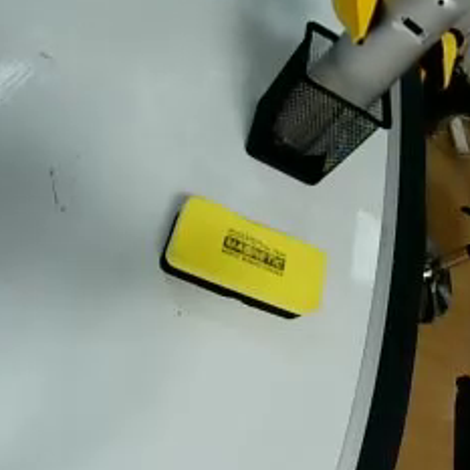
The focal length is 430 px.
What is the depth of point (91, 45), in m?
0.343
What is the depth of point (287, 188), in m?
0.349
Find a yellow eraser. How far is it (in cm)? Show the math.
Pixel: (226, 253)
Opposite edges: (171, 230), (321, 290)
Span in pixels = sqrt((321 - 171)^2 + (290 - 230)^2) = 162 px
True span ≈ 11.0 cm
Distance from the camera = focal length * true span / span in pixels = 430 * 11.0 / 162 = 29.2 cm
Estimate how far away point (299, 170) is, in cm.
35.4
